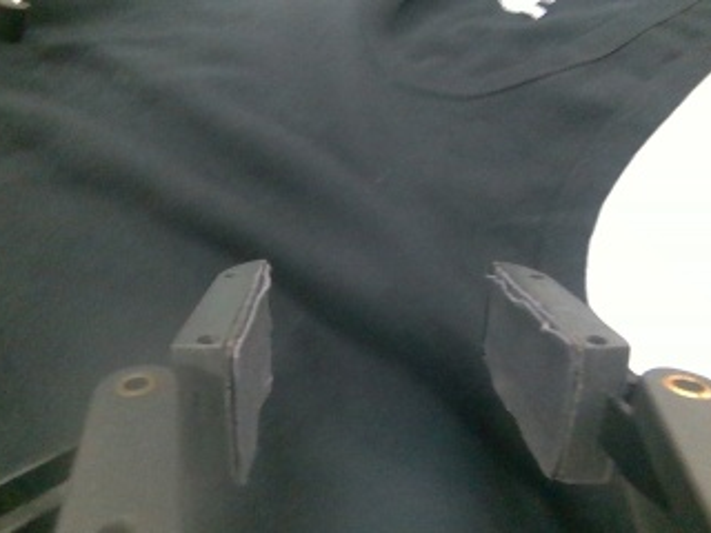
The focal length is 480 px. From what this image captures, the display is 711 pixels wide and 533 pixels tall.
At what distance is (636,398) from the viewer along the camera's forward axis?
0.068 m

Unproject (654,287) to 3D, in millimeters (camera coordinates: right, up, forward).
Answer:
(96, -7, 158)

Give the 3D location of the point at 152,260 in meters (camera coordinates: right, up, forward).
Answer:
(-0.077, 0.002, 0.180)

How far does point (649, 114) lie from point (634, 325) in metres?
0.100

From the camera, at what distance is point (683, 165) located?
0.606 ft

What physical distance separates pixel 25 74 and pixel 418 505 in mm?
274

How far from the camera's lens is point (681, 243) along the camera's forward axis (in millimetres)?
167

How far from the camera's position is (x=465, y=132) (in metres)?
0.201

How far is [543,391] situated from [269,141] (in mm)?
156

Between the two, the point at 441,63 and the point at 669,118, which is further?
the point at 441,63

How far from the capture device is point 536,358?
8.3cm

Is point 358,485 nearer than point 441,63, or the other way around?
point 358,485

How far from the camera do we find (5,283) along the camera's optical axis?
0.594ft

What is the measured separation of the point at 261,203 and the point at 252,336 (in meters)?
0.109

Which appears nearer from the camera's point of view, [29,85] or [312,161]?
[312,161]

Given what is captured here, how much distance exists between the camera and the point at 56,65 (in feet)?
0.795

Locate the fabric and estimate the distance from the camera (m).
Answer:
(309, 145), 0.199 m

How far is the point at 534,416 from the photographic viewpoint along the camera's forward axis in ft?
0.275
